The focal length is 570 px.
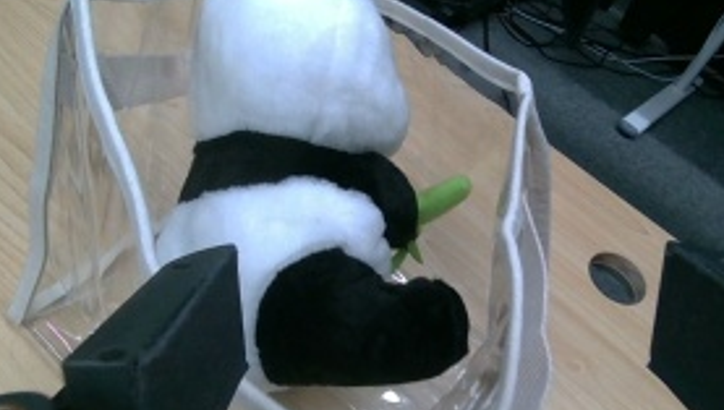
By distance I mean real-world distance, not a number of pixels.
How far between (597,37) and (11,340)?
6.962 ft

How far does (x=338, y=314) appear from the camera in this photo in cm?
21.9

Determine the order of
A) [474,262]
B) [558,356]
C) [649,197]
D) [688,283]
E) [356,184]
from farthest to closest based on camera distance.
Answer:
1. [649,197]
2. [474,262]
3. [558,356]
4. [356,184]
5. [688,283]

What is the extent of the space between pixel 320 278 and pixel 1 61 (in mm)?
379

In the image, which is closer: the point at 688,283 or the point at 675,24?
the point at 688,283

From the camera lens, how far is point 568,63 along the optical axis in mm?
1878

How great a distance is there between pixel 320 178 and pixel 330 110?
3.0 cm

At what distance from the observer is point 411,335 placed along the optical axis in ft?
0.742

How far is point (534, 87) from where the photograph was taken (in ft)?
5.788

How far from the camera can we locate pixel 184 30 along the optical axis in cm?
31.9

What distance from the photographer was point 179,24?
0.312 meters

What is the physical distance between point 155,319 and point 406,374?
0.174 metres

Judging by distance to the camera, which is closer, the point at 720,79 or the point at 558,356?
the point at 558,356

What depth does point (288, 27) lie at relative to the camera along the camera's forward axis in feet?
0.779

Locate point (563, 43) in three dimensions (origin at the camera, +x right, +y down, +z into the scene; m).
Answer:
(0.701, -0.562, 1.959)

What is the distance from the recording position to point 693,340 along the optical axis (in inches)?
3.13

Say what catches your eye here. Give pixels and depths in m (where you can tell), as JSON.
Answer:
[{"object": "panda", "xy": [291, 90], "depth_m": 0.239}, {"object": "bag", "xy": [524, 184]}, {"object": "green stalk", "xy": [440, 202], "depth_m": 0.294}]

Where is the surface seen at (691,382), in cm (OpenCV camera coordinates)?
(4.9, 2.6, 8.0)
